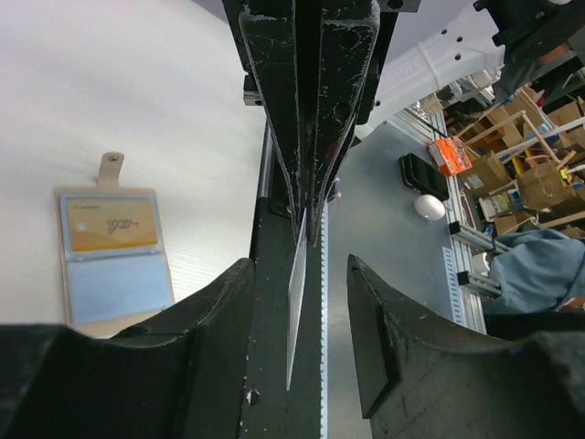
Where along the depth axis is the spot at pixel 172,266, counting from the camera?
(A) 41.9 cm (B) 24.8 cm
A
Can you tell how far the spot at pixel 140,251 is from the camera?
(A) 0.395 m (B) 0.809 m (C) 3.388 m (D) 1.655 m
A
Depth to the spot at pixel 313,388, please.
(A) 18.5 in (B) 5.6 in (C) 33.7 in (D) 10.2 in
A
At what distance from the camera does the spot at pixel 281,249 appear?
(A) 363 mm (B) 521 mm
B
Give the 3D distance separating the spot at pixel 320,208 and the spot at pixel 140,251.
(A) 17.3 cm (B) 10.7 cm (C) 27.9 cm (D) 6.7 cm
C
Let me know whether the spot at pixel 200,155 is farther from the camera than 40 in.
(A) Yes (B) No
B
